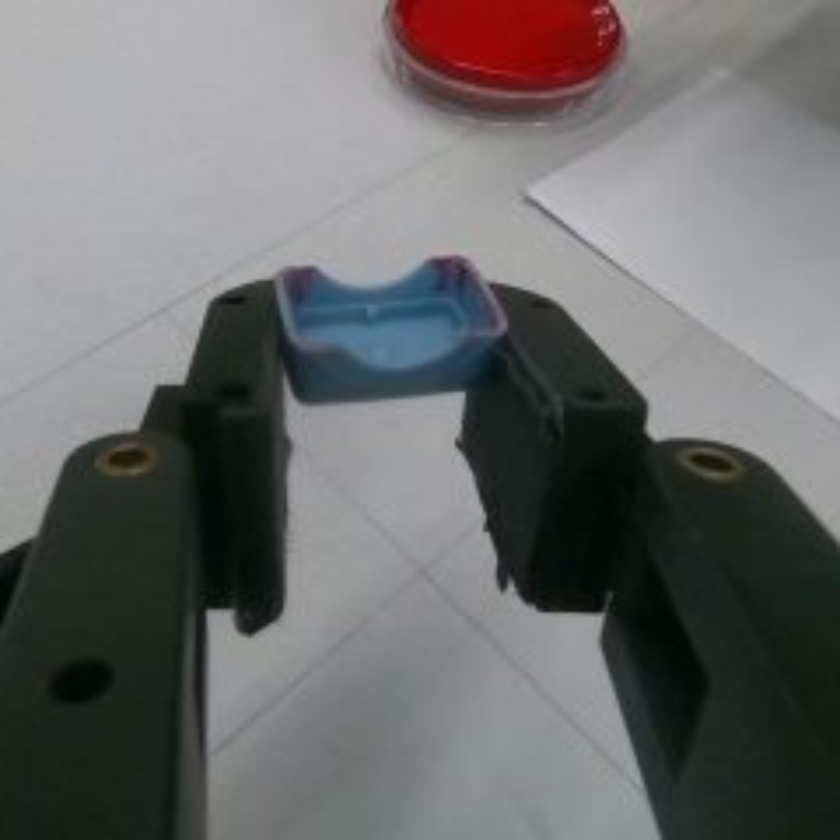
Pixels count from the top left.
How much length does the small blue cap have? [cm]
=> 3.0 centimeters
